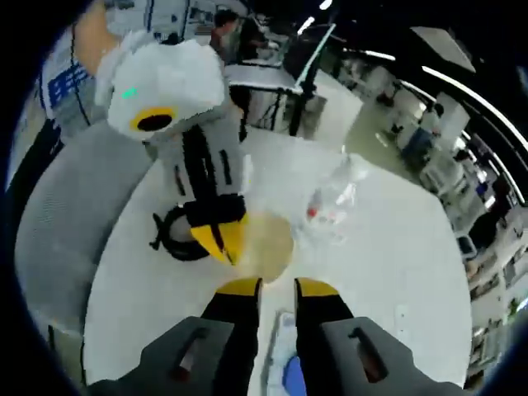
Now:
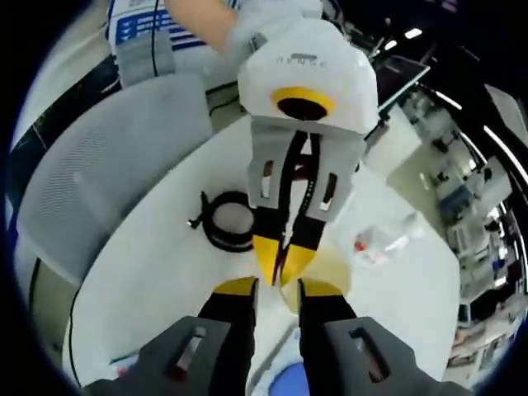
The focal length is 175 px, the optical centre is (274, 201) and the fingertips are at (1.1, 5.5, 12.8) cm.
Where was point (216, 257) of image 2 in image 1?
[186, 269]
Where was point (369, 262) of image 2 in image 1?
[327, 224]
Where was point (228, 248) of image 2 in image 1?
[191, 257]
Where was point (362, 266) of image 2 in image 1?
[322, 230]
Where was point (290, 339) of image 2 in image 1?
[282, 325]
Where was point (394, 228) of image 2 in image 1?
[338, 180]
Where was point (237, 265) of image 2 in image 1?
[205, 269]
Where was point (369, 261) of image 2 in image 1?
[327, 222]
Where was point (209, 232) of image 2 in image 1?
[171, 248]
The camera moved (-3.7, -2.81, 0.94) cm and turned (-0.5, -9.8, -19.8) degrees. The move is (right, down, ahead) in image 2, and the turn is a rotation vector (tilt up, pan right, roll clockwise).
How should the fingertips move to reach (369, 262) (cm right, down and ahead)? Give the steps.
Match in image 1: (327, 224)
Lens distortion: too large to triangulate
Estimated depth ~ 21.8 cm
Right of the camera ~ 13.8 cm
Down from the camera ~ 8.9 cm
From the fingertips = (right, down, depth) - fingertips = (13.8, 8.9, 21.8) - (1.1, 5.5, 12.8) = (12.7, 3.4, 9.0) cm
Between the fingers? no
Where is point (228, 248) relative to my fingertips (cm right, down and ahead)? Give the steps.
Match in image 1: (191, 257)
Lens distortion: large, but it mostly cancels out here
Corrected for the turn = (191, 257) rotated by (0.5, 9.8, 19.8) degrees = (212, 227)
Shift in y = 227 - 248 = -21 px
Pixels from centre = 227 - 201 = 26 px
Depth = (focal length * move down - pixels from centre * move ahead) / shift = (175 * (-2.81) - 26 * 0.94) / (-21) = (-491.75 - 24.44) / (-21) = -516.19 / (-21) = 24.6 cm
Right of the camera ~ -6.7 cm
Down from the camera ~ 7.0 cm
From the fingertips = (right, down, depth) - fingertips = (-6.7, 7.0, 24.6) - (1.1, 5.5, 12.8) = (-7.8, 1.5, 11.8) cm
Between the fingers? no
